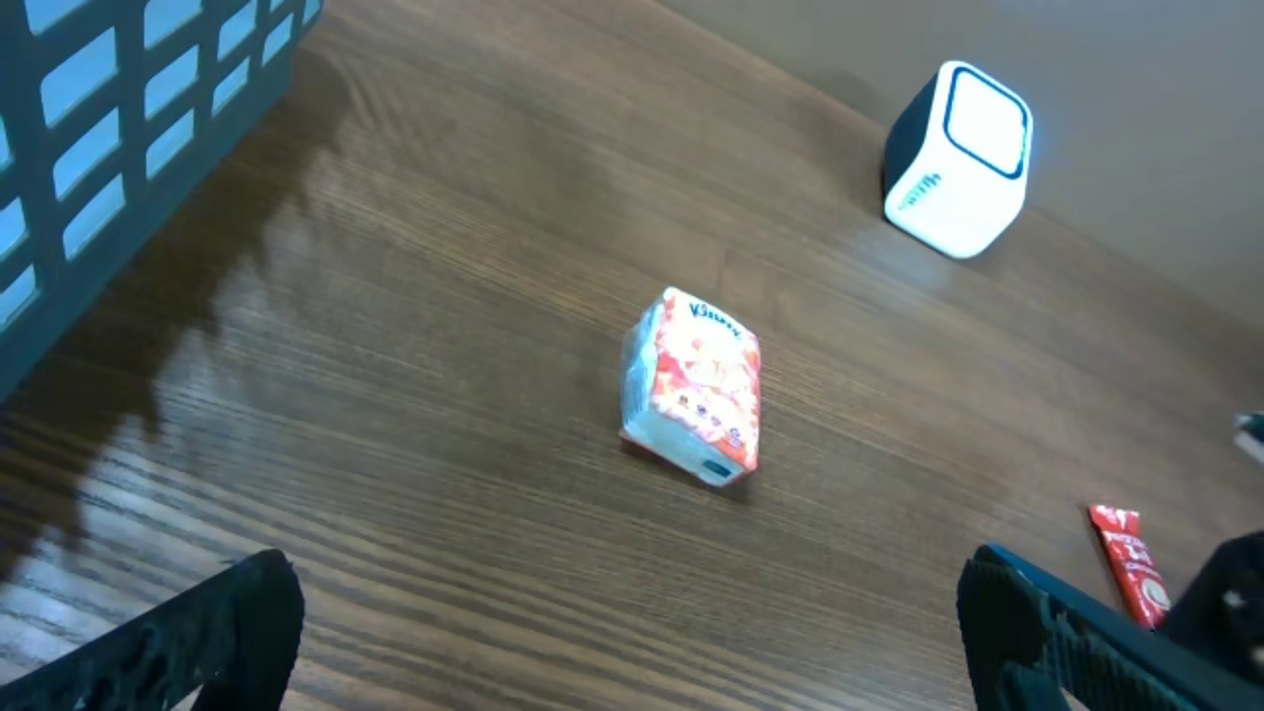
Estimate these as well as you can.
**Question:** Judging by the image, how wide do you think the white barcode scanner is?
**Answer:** 110 mm

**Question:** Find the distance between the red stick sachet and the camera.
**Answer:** 366 mm

